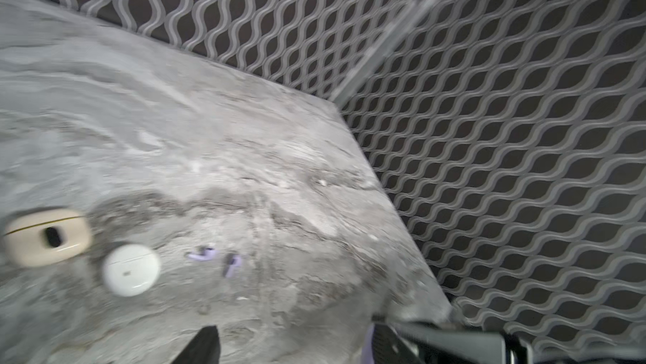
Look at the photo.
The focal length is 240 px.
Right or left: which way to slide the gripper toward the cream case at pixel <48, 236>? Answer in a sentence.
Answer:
For alignment with the cream case at pixel <48, 236>, the direction of travel is left.
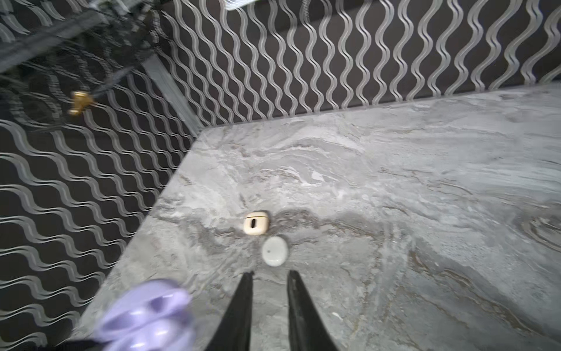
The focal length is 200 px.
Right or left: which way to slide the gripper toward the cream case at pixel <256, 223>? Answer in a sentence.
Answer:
For alignment with the cream case at pixel <256, 223>, the direction of travel is left.
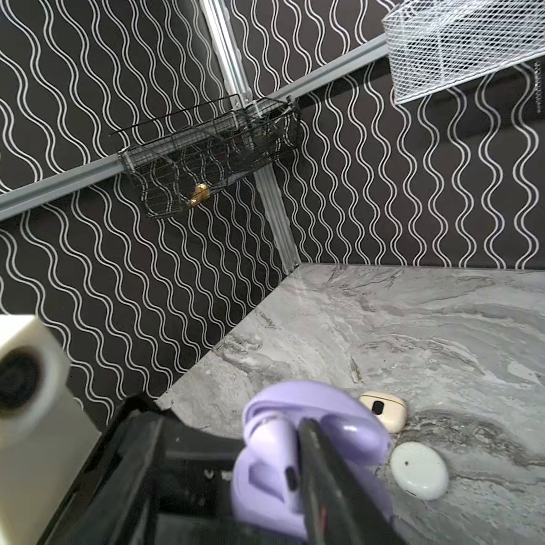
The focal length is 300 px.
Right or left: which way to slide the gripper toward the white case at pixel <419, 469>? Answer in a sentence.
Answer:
For alignment with the white case at pixel <419, 469>, the direction of travel is right.
